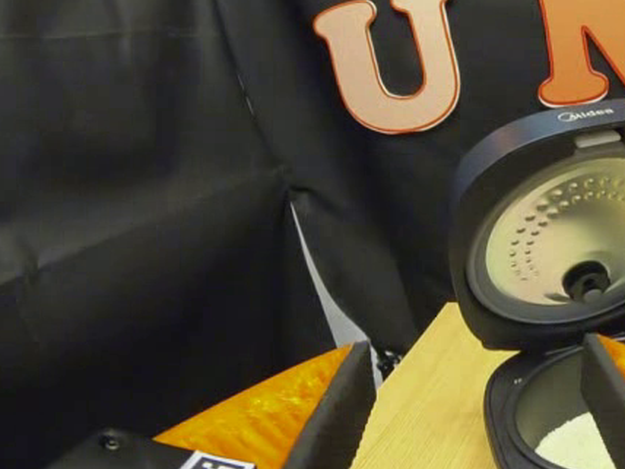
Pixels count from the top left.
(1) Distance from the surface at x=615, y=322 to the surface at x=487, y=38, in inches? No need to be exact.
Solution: 23in
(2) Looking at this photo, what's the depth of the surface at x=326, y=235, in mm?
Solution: 1179mm
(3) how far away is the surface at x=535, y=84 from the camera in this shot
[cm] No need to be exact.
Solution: 67cm
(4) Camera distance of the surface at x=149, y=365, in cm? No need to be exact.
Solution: 83cm
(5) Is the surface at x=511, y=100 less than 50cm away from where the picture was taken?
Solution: no
